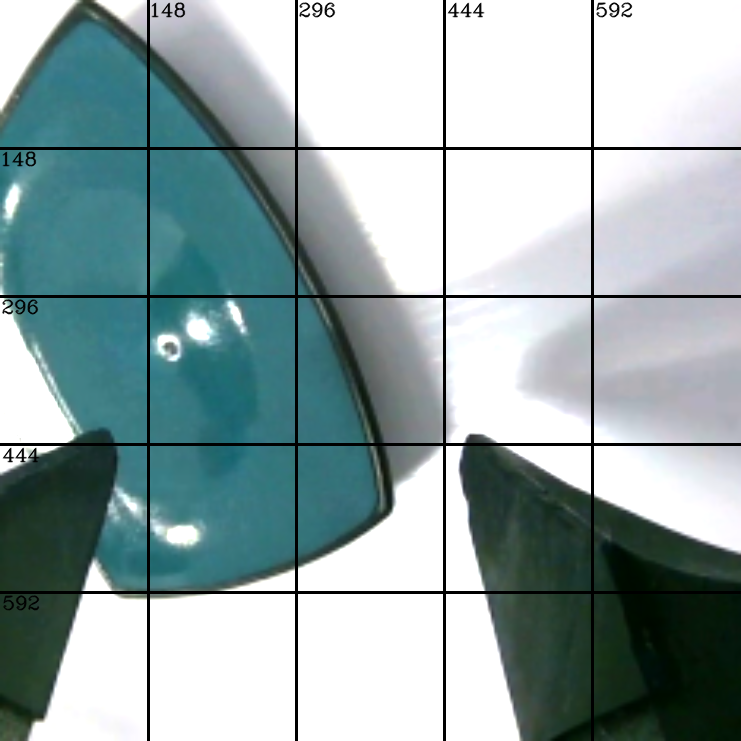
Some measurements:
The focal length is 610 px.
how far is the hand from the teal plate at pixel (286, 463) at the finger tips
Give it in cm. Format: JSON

{"estimate_cm": 3.4}

